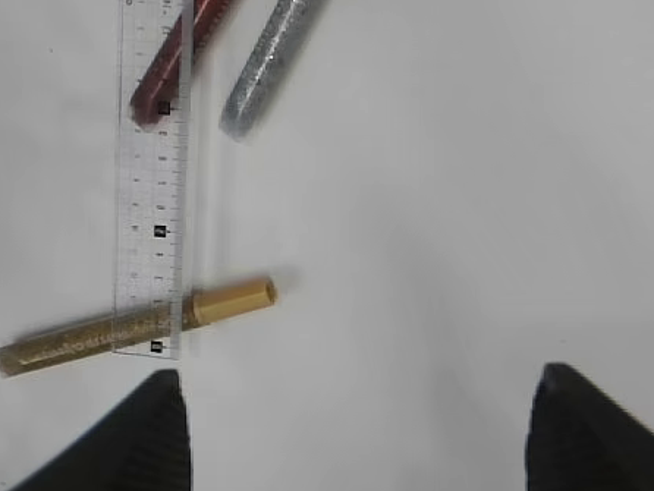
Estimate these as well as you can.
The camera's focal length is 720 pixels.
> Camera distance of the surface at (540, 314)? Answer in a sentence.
The surface at (540, 314) sits 297 mm from the camera.
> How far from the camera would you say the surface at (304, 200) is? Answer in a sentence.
The camera's distance to the surface at (304, 200) comes out to 305 mm.
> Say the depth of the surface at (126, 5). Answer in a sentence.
Relative to the camera, the surface at (126, 5) sits at a depth of 289 mm.
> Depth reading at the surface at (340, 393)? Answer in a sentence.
The distance from the camera to the surface at (340, 393) is 318 mm.
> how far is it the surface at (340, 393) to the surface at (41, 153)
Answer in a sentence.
The estimated distance from the surface at (41, 153) to the surface at (340, 393) is 167 mm.
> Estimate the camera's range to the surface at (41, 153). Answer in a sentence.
The surface at (41, 153) sits 320 mm from the camera.
